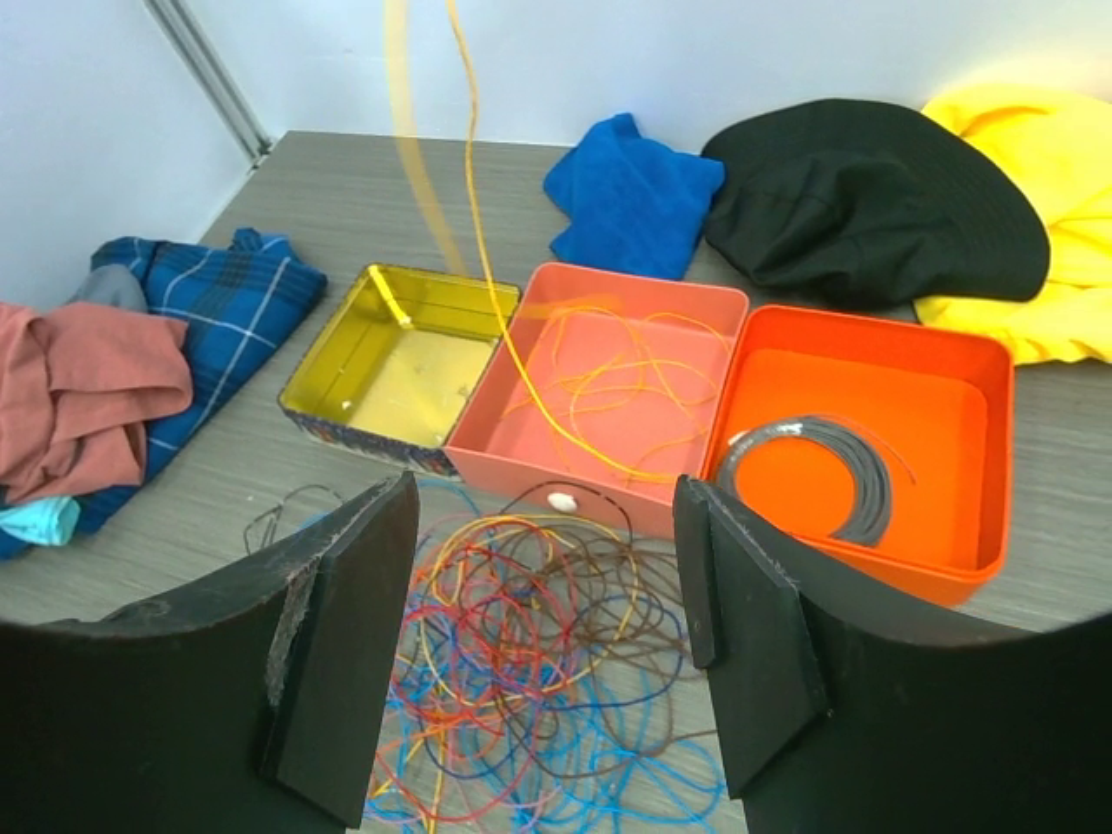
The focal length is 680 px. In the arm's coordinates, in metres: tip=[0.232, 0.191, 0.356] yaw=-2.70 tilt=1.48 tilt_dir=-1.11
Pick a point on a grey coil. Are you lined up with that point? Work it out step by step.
Grey coil: at (866, 525)
Spot straight below the gripper: (667, 749)
Error right in the picture ≈ 0.149 m
Error up in the picture ≈ 0.134 m
Picture right, in the arm's axes = (cos(yaw), sin(yaw)) = (cos(-2.70), sin(-2.70)) = (-0.904, -0.427)
Picture up, in the arm's axes = (-sin(yaw), cos(yaw)) = (0.427, -0.904)
Move = error right × picture right + error up × picture up = 0.149 × (-0.904, -0.427) + 0.134 × (0.427, -0.904) = (-0.077, -0.185) m
New position = tip + move = (0.232, 0.191) + (-0.077, -0.185) = (0.155, 0.006) m
Distance to move = √((-0.077)² + (-0.185)²) = 0.200 m
Lined up (within 0.02 m)? 0.200 ≥ 0.02, so no
